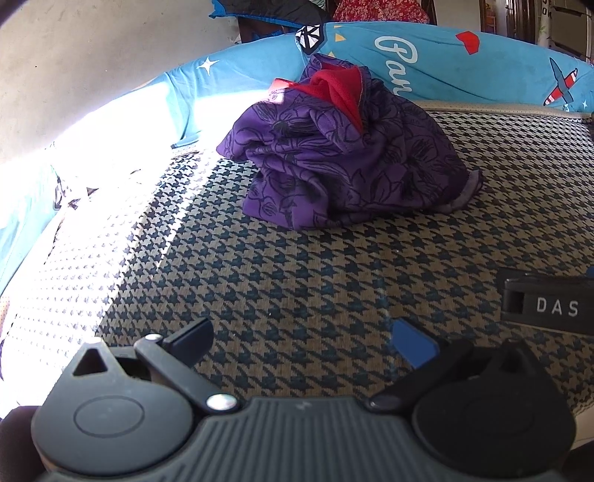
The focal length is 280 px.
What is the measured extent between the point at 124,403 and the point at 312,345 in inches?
6.70

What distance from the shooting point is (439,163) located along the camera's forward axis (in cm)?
26.5

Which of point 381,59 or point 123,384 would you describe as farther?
point 381,59

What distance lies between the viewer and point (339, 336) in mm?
210

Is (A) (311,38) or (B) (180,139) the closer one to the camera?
(A) (311,38)

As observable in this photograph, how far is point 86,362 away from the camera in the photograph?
0.224 feet

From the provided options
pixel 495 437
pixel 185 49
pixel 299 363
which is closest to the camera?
pixel 495 437

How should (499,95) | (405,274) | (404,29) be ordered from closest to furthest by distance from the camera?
(405,274), (404,29), (499,95)

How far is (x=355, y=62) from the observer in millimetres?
405

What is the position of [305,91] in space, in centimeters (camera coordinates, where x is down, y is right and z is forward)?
(-17.5, 0.2, 25.8)

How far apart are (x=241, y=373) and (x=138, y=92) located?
0.549 m

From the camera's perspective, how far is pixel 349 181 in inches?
9.88

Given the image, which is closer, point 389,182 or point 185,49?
point 389,182

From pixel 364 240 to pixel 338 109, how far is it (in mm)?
128

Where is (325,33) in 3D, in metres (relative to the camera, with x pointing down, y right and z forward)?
(-0.396, 0.039, 0.375)

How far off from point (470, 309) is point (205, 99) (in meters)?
0.525

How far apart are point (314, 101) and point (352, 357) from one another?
0.239 metres

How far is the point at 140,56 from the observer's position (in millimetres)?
797

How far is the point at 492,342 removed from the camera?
0.580 feet

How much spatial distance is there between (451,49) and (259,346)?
0.605 m

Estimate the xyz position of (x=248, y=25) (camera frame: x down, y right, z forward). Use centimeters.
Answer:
(-119.2, -28.6, 103.3)

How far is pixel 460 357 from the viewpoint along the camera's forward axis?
0.250ft

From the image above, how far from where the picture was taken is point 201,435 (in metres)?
0.047
